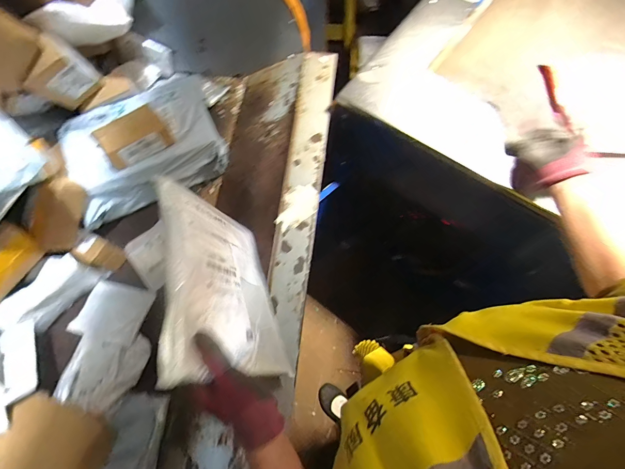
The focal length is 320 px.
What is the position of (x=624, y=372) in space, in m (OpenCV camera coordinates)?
(0.213, 0.094, 0.219)

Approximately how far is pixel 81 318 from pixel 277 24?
28.47 inches

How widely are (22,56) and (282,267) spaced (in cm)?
53.1

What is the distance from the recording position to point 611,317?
249 millimetres

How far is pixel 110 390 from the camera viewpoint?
53.2 cm

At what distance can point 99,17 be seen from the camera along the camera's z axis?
540 millimetres

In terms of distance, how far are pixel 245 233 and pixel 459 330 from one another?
0.362 meters

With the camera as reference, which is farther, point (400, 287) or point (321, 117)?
point (400, 287)

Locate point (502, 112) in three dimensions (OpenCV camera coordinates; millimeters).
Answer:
(368, -235, 620)

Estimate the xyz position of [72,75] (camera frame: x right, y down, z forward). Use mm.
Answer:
(-433, -288, 579)

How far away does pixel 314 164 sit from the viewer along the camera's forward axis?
25.01 inches

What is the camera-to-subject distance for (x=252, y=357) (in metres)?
0.402

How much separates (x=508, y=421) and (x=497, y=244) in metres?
0.520

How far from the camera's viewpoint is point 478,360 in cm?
29.7

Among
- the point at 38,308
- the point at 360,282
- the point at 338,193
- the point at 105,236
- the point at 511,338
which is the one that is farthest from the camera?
the point at 360,282

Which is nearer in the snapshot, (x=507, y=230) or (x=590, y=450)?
(x=590, y=450)

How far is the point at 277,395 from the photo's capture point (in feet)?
1.589

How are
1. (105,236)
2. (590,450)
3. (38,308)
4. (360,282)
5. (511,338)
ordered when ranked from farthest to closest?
(360,282)
(105,236)
(38,308)
(511,338)
(590,450)

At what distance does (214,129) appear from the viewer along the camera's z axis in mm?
661

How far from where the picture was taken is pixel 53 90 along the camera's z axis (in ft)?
1.889

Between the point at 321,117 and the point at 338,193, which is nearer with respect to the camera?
the point at 321,117

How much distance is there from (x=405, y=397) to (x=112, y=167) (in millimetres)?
621

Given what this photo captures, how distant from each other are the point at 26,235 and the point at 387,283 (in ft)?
3.444
